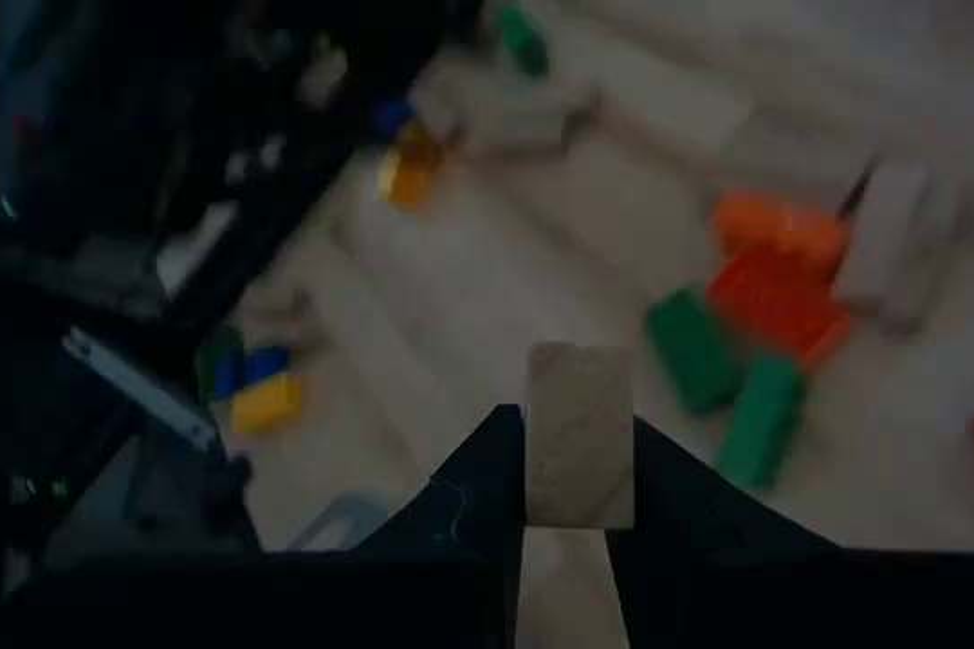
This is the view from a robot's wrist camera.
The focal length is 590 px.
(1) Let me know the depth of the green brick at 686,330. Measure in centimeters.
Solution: 31.3
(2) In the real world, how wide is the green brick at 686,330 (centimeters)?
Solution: 3.6
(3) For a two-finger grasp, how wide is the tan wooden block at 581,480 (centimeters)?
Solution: 1.4
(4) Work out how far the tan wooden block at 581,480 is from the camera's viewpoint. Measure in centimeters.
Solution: 7.9
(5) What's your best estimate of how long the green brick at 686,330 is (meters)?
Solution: 0.063
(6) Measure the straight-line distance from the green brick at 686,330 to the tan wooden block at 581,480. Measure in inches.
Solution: 9.8
